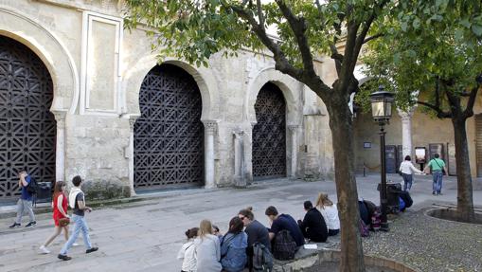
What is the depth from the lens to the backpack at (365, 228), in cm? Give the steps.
Opposite edges: (362, 219), (364, 237)
True size across the line of sight: about 34.3 cm
Size in the image = sqrt((364 - 362)^2 + (237 - 219)^2) = 18 px
Focal length: about 340 px
Distance = focal length * true size / size in the image = 340 * 34.3 / 18 = 647.9 cm
